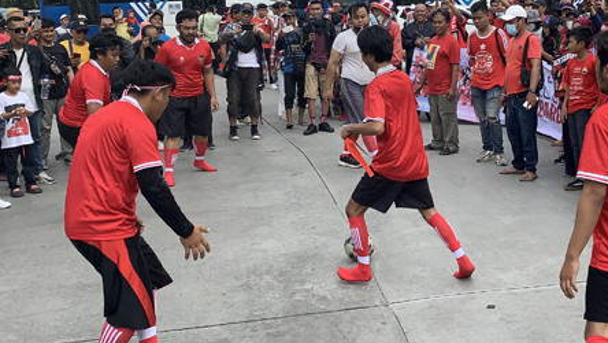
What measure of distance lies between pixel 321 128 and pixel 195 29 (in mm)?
2868

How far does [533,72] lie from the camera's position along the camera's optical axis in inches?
306

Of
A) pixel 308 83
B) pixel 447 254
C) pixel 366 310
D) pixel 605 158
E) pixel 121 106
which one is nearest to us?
pixel 605 158

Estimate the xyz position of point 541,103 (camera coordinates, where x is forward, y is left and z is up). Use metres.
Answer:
(9.90, -3.23, 0.92)

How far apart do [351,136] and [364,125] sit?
0.80 feet

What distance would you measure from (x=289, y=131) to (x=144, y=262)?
7739 mm

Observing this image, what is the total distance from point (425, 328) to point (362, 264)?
92 cm

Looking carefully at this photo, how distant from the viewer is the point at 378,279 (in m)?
5.34

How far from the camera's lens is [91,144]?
3.79 meters

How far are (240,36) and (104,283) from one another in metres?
7.17

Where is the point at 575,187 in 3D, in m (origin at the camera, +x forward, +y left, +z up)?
(7.41, -2.78, -0.16)

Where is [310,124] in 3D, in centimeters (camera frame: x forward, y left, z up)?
(1146, -11, 72)

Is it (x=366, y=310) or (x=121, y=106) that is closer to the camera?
(x=121, y=106)

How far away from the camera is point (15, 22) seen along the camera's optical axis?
873cm

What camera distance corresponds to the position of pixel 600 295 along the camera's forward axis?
295 centimetres

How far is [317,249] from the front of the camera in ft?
19.9

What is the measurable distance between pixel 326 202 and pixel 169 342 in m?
3.14

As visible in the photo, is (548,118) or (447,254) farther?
(548,118)

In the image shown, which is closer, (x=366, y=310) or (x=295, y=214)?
(x=366, y=310)

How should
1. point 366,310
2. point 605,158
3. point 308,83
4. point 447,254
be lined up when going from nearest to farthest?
point 605,158, point 366,310, point 447,254, point 308,83

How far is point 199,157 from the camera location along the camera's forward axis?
934 centimetres

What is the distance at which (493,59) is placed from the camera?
8.41m

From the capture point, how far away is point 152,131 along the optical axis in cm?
381
